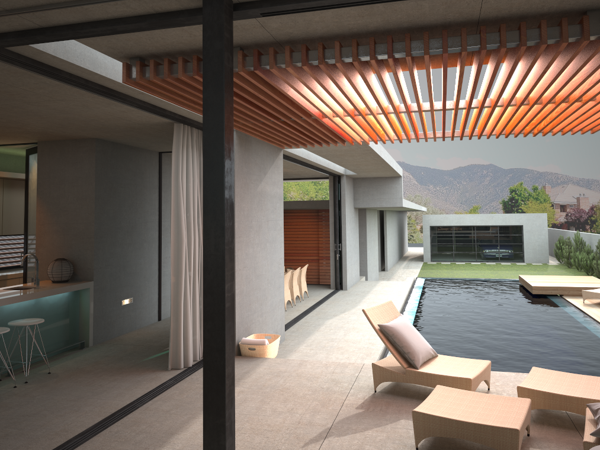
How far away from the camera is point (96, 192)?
754cm

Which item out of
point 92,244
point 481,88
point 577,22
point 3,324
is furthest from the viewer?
point 92,244

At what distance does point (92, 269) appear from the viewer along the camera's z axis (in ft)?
24.7

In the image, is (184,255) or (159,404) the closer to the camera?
(159,404)

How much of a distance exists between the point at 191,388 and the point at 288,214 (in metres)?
14.5

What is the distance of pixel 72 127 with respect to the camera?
6.61 metres

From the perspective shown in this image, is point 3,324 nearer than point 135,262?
Yes

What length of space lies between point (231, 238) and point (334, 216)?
12310mm

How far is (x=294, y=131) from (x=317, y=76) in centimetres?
228

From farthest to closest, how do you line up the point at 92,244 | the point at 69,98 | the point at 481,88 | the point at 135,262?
the point at 135,262 → the point at 92,244 → the point at 69,98 → the point at 481,88

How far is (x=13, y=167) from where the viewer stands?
9.43 meters

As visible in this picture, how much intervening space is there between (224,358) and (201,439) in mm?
2097

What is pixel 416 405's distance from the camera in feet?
16.7

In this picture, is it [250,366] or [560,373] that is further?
[250,366]

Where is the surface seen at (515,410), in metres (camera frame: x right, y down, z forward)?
(1.67, 1.43, 4.19)

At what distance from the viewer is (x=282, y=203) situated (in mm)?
8987

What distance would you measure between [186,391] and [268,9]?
4177 mm

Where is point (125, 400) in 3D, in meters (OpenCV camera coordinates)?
(-1.71, 1.71, 5.30)

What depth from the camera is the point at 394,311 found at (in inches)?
236

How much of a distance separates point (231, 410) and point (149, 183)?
22.2 feet

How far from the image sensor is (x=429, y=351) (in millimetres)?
5579

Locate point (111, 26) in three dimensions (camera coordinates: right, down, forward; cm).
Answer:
(-111, -116, 298)

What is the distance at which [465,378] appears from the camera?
195 inches
